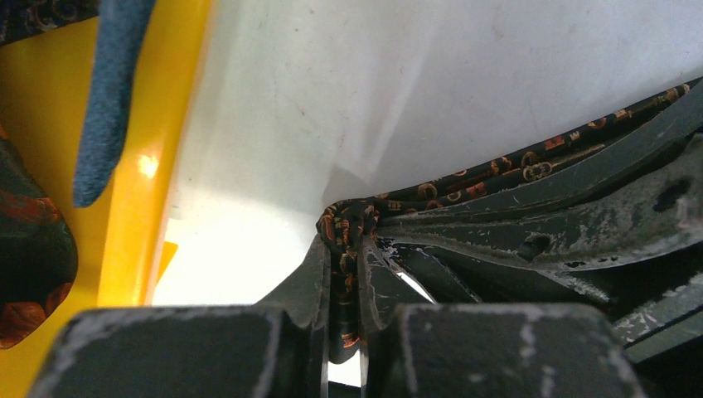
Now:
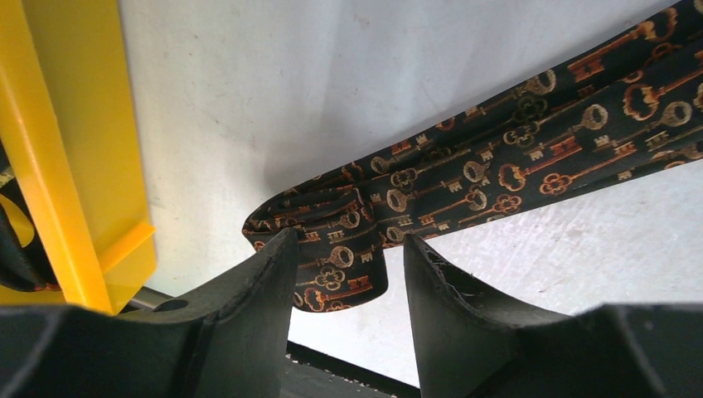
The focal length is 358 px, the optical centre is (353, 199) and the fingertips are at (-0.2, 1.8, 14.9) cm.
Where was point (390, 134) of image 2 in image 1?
[488, 144]
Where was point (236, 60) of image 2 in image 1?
[354, 46]
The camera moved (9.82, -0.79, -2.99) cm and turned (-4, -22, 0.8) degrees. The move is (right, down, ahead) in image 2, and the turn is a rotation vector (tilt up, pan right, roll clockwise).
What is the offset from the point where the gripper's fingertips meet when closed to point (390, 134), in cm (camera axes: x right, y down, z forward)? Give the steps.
Same point in image 1: (488, 144)
Lens distortion: small
Corrected for the turn = (488, 144) rotated by (4, 22, -0.8) degrees = (686, 95)
Parallax in x = 686 − 390 = 296 px
Pixels from centre = 686 − 353 = 333 px
Depth = (focal length × move right − pixels from centre × move ahead) / parallax = (358 × 9.82 − 333 × (-2.99)) / 296 = (3515.56 − (-995.67)) / 296 = 4511.23 / 296 = 15.2 cm
Right of the camera = (x − centre x) × depth / focal length = (390 − 353) × 15.2 / 358 = 1.6 cm
Down from the camera = (y − centre y) × depth / focal length = (134 − 199) × 15.2 / 358 = -2.8 cm
From the fingertips = (right, down, depth) − fingertips = (1.6, -2.8, 15.2) − (-0.2, 1.8, 14.9) = (1.8, -4.6, 0.3) cm
Between the fingers? no
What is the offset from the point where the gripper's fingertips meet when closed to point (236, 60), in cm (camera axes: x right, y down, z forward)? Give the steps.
Same point in image 1: (354, 46)
Lens distortion: small
Corrected for the turn = (354, 46) rotated by (4, 22, -0.8) degrees = (499, 0)
Parallax in x = 499 − 236 = 263 px
Pixels from centre = 499 − 353 = 146 px
Depth = (focal length × move right − pixels from centre × move ahead) / parallax = (358 × 9.82 − 146 × (-2.99)) / 263 = (3515.56 − (-436.54)) / 263 = 3952.1 / 263 = 15.0 cm
Right of the camera = (x − centre x) × depth / focal length = (236 − 353) × 15.0 / 358 = -4.9 cm
Down from the camera = (y − centre y) × depth / focal length = (60 − 199) × 15.0 / 358 = -5.8 cm
From the fingertips = (right, down, depth) − fingertips = (-4.9, -5.8, 15.0) − (-0.2, 1.8, 14.9) = (-4.7, -7.6, 0.1) cm
Between the fingers? no
